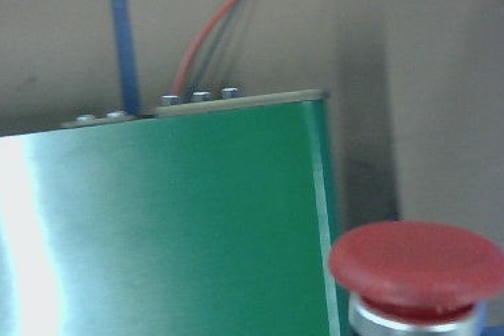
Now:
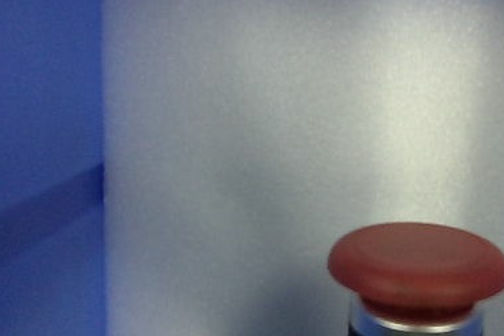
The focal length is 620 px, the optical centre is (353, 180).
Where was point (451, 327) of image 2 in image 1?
moved
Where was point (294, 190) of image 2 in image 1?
out of view
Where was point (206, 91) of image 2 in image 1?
out of view
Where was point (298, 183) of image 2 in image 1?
out of view
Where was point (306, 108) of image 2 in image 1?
out of view
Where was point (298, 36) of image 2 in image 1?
out of view
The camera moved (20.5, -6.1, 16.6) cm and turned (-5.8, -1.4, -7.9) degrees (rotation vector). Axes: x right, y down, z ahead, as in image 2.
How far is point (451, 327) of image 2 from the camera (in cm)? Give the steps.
In image 1: it moved, so can't triangulate
Estimated depth ≈ 13.3 cm
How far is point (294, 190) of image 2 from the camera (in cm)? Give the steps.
In image 1: out of view, so can't triangulate
Estimated depth ≈ 16.7 cm
